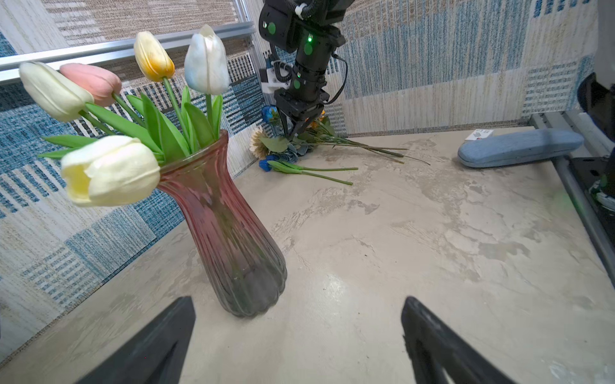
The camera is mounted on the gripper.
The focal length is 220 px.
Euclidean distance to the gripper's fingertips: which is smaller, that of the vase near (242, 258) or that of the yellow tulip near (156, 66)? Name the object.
the vase
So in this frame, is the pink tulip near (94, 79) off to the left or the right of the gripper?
left
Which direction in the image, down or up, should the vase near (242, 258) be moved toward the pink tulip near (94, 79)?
up
